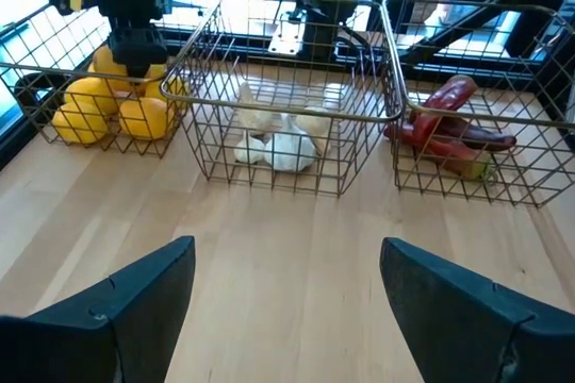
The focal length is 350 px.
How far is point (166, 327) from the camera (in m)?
0.090
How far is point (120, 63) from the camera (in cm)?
37.3
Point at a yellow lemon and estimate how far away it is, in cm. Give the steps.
Position in the image: (79, 123)
Opposite edges: (52, 123), (105, 123)
Apparent span = 105 - 52 = 53 px
True span: about 6.4 cm
Distance from the camera = focal length * true span / apparent span = 350 * 6.4 / 53 = 42.3 cm
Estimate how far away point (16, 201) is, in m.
0.375
